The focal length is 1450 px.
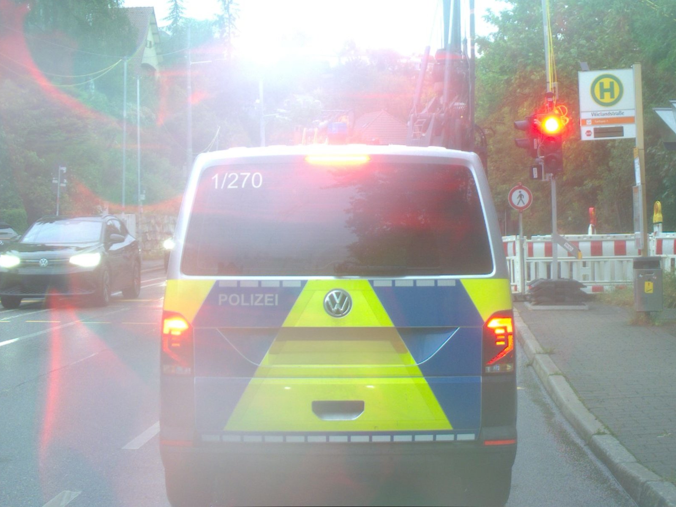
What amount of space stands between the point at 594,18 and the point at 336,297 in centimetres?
2662

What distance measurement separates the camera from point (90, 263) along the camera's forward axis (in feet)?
82.4

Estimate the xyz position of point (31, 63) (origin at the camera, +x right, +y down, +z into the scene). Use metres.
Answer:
(-10.05, -6.19, 47.43)

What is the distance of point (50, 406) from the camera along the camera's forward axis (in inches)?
489

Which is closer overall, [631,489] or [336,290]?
[336,290]

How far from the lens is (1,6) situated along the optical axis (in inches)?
1782

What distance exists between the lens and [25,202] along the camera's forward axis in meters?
42.5

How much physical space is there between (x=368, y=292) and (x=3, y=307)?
62.4 ft

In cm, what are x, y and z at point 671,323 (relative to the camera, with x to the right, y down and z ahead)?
(429, 90, 1866)

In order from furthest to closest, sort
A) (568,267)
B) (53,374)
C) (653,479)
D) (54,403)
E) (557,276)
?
(557,276) → (568,267) → (53,374) → (54,403) → (653,479)

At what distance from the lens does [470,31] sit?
5789 centimetres

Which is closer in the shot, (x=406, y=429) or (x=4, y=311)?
(x=406, y=429)

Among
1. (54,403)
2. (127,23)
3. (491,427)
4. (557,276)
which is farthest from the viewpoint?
(127,23)

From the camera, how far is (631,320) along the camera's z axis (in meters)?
20.4

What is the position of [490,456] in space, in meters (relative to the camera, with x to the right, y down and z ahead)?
(0.74, 0.97, 7.00)

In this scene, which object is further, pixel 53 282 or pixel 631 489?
pixel 53 282

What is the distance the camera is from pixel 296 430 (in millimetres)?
6976

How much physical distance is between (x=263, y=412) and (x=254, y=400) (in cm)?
8

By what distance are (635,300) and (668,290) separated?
4.11 meters

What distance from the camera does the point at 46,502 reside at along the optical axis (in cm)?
809

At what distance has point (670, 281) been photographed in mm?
18743

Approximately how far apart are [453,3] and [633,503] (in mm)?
50581

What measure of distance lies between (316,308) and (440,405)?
76 centimetres
